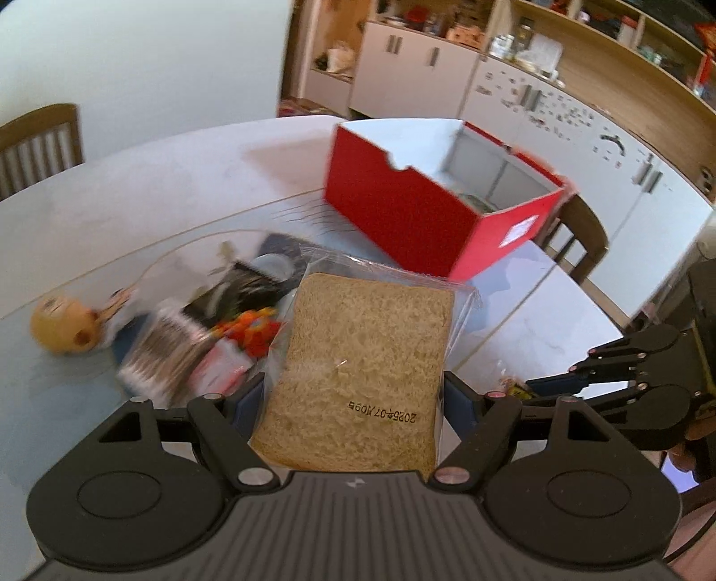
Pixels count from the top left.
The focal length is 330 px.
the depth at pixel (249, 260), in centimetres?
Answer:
32.3 centimetres
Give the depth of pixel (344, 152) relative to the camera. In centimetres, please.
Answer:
35.1 centimetres
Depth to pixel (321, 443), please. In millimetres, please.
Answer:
118 millimetres
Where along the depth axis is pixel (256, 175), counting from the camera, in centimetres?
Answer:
43.2 centimetres
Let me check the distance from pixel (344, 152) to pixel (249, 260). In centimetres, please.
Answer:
16.0 centimetres
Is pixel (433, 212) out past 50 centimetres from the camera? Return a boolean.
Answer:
false
